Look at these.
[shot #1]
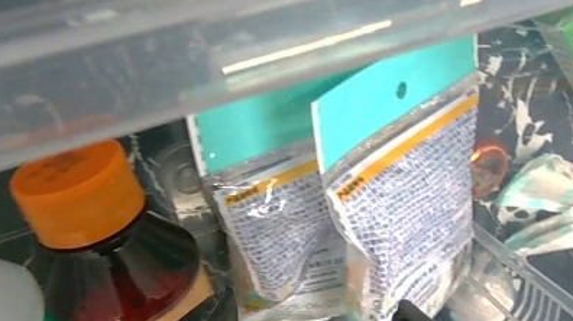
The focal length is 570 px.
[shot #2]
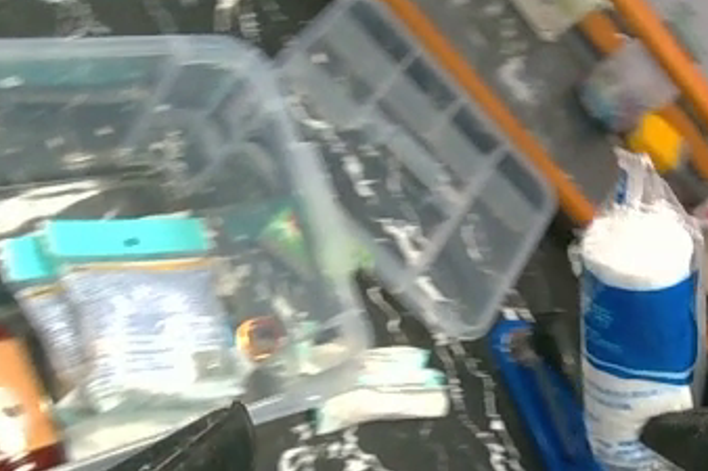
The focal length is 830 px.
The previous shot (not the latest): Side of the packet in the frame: right.
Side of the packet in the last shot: left.
